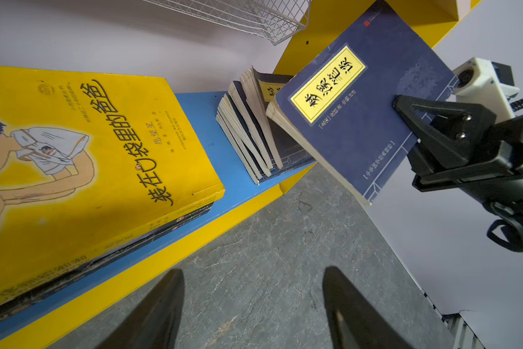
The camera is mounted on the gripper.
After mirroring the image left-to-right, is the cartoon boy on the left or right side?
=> Right
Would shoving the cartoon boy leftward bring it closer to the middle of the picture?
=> No
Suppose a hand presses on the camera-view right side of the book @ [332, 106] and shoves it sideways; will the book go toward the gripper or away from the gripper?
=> Toward the gripper
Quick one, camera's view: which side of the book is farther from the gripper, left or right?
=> Right
